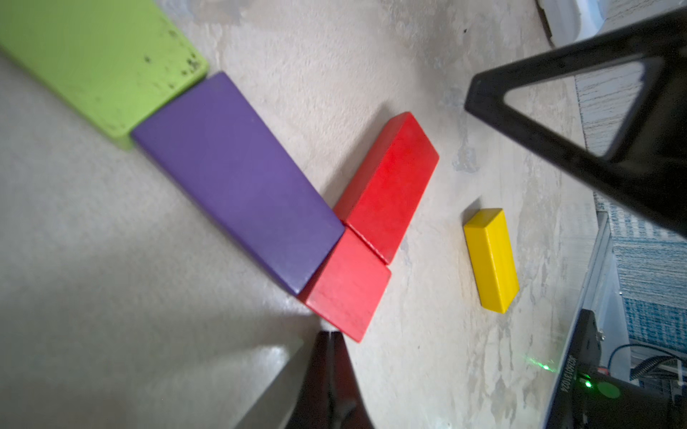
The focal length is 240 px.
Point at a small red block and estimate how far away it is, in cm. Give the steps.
Location: (345, 285)
Edges: (327, 321), (375, 254)
Span in the image = sqrt((375 - 327)**2 + (321 - 254)**2) = 82 px
Real span ~ 2.9 cm
Distance = focal length * real span / span in the image = 240 * 2.9 / 82 = 8.5 cm
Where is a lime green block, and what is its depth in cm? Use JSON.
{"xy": [101, 63], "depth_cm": 5.2}
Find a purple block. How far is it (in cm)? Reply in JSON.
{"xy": [237, 177], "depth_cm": 6.7}
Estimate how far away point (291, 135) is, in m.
0.092
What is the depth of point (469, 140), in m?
0.167
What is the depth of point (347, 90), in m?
0.108
